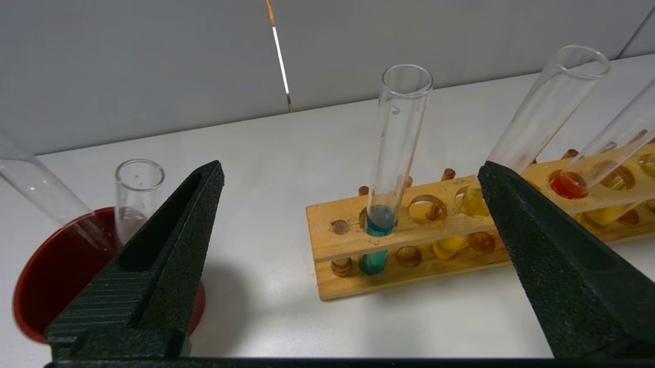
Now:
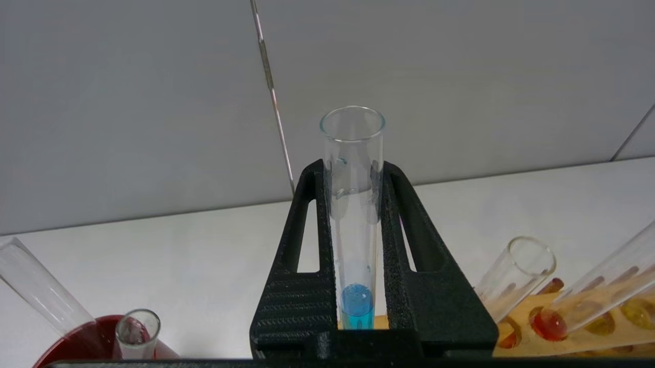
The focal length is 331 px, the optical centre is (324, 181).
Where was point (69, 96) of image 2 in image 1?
out of view
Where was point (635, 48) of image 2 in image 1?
out of view
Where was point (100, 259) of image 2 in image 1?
[83, 181]
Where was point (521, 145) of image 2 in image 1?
[526, 40]
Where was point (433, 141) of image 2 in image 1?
[435, 35]
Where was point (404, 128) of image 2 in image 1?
[405, 19]
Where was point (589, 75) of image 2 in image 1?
out of view
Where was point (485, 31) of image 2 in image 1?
out of view
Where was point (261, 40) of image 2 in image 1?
out of view
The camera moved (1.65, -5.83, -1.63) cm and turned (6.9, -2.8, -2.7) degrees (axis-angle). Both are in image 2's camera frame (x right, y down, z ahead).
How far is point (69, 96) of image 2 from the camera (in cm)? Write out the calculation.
Same point in image 1: out of view, so can't triangulate
Estimated depth ≈ 28.9 cm
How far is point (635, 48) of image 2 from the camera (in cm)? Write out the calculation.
Same point in image 1: out of view, so can't triangulate
Estimated depth ≈ 29.9 cm
